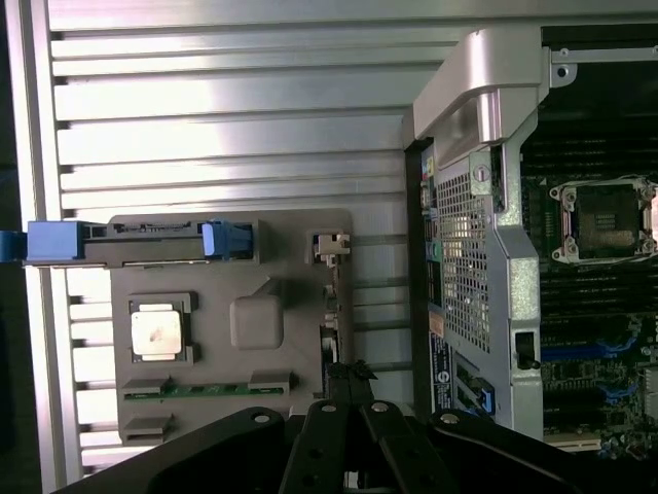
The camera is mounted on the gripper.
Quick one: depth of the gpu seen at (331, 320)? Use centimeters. 30.1 centimeters
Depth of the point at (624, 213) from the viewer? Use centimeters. 36.1 centimeters
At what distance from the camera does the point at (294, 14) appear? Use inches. 14.4 inches
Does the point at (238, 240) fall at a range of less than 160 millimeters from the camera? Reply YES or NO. NO
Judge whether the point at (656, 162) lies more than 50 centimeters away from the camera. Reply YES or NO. NO
